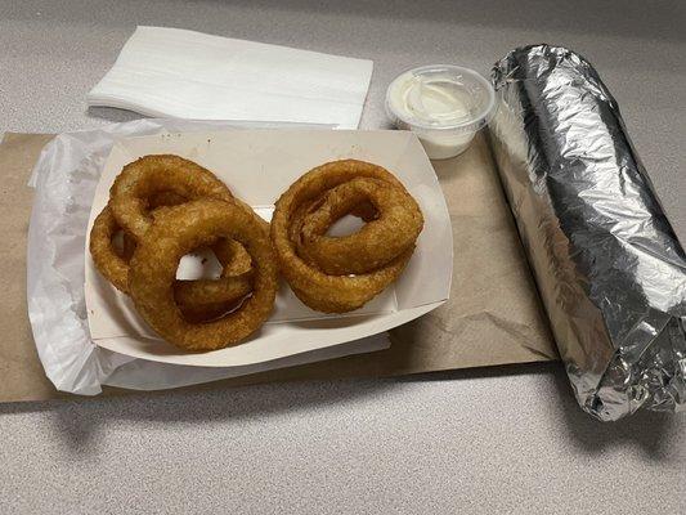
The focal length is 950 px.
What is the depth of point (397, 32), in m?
0.645
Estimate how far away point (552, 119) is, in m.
0.511
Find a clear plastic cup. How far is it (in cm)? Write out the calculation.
Location: (442, 107)
Opposite edges: (386, 98), (492, 115)
Size in pixels = sqrt((492 - 386)**2 + (115 - 98)**2) = 107 px
Physical size ~ 6.2 cm
Distance = focal length * physical size / size in pixels = 950 * 6.2 / 107 = 55.0 cm
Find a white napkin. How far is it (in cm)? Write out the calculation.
Location: (231, 81)
Opposite edges: (110, 71), (367, 89)
Size in pixels = sqrt((367 - 110)**2 + (89 - 71)**2) = 258 px
Physical size ~ 15.8 cm
Distance = focal length * physical size / size in pixels = 950 * 15.8 / 258 = 58.2 cm
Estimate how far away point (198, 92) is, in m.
0.572
